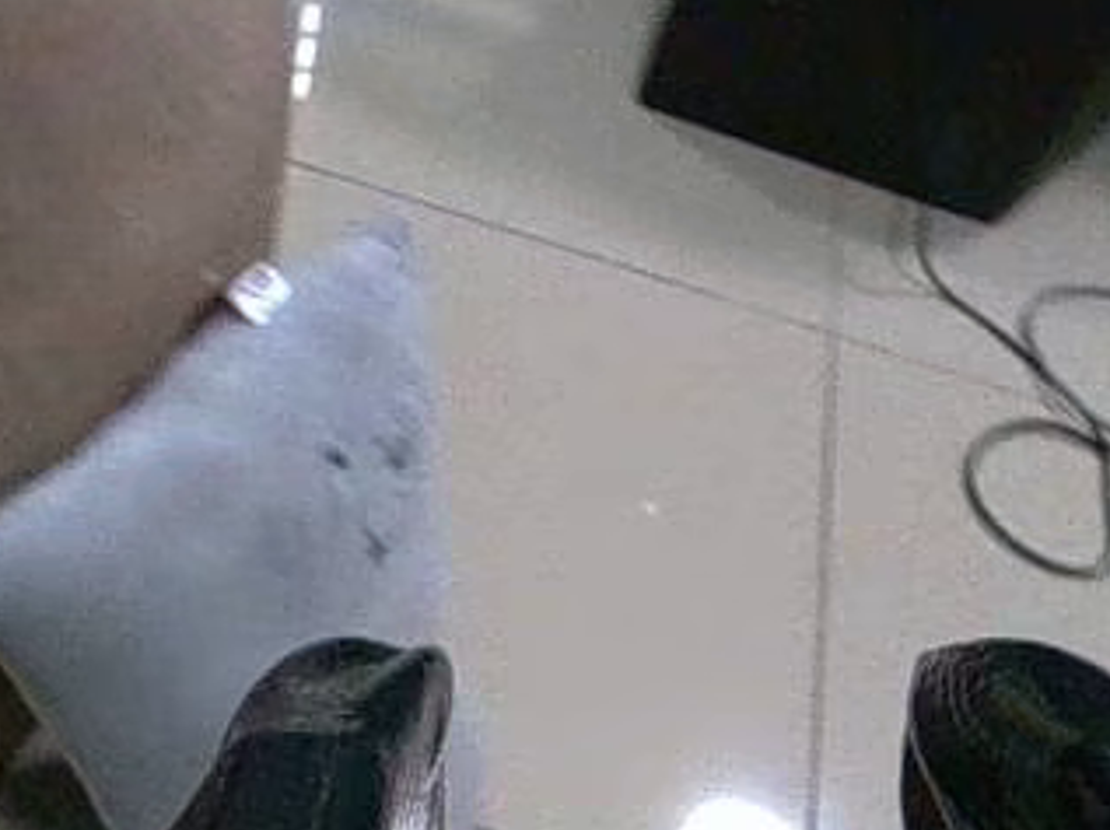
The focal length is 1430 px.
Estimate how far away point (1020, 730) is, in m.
0.082
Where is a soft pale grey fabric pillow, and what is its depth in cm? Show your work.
Location: (250, 513)
Edge pixels: (28, 700), (431, 397)
Size in the image = √((431 − 28)² + (700 − 397)²) = 504 px
Physical size ≈ 21.5 cm
Distance = focal length × physical size / size in the image = 1430 × 21.5 / 504 = 61.0 cm
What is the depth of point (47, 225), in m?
0.590
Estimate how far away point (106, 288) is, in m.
0.605
